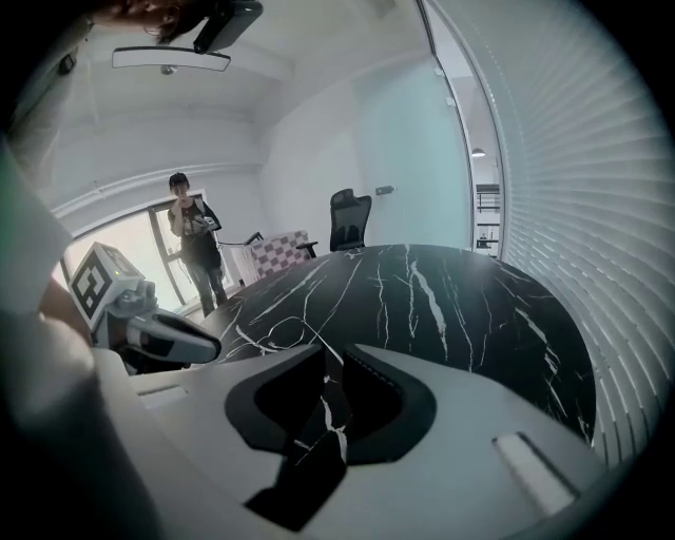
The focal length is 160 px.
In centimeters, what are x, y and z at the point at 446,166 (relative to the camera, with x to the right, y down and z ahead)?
(100.2, -91.9, 115.1)

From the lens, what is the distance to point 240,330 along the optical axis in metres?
0.287

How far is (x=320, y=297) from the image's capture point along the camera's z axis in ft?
1.166

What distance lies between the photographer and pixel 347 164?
1661mm

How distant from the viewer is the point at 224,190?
229.6 centimetres

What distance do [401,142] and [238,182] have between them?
8.983 feet

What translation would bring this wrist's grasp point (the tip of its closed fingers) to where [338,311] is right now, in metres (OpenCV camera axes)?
(0.007, 0.034, 0.187)

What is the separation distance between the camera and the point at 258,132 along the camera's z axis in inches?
88.03

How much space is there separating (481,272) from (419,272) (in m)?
0.150

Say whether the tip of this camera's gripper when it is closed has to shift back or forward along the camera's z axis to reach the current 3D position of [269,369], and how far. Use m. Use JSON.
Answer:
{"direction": "back", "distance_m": 0.040}

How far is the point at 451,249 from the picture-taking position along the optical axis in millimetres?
462

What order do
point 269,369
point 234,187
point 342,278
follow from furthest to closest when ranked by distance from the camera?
1. point 234,187
2. point 342,278
3. point 269,369

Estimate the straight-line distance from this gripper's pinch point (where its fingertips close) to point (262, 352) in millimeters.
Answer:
185

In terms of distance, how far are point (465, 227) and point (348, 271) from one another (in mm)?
1486

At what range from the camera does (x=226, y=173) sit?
2256mm

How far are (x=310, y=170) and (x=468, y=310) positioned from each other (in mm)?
2312

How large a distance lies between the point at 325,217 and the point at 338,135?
3.455 feet

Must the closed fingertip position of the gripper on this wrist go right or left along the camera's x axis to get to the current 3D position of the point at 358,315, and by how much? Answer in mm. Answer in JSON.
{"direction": "right", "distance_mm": 42}

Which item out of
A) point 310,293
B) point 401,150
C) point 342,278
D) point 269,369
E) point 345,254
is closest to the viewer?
point 269,369

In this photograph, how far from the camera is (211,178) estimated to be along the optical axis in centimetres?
209.9

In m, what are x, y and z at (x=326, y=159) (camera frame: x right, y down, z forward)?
(-0.143, -1.335, 1.779)

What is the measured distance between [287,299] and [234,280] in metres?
2.921

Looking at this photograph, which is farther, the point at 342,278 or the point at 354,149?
the point at 354,149

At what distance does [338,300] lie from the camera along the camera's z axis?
33.2 cm

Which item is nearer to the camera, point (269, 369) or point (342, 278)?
point (269, 369)

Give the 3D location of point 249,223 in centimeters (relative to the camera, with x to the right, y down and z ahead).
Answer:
(-166.2, -80.4, 271.0)

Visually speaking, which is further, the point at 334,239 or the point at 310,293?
the point at 334,239
